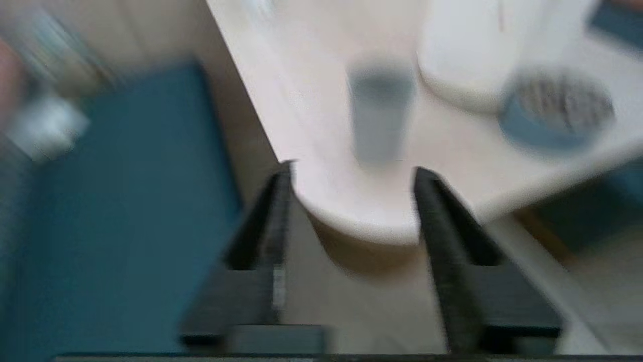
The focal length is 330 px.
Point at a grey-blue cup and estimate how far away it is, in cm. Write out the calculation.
Position in the image: (380, 81)
Endpoints: (380, 62), (387, 162)
Span in the image = √((387 - 380)² + (162 - 62)²) = 100 px
Physical span ≈ 12.0 cm
Depth = focal length × physical span / span in the image = 330 × 12.0 / 100 = 39.6 cm
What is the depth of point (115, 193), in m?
0.812
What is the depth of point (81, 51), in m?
1.092
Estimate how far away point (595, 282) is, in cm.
109.4
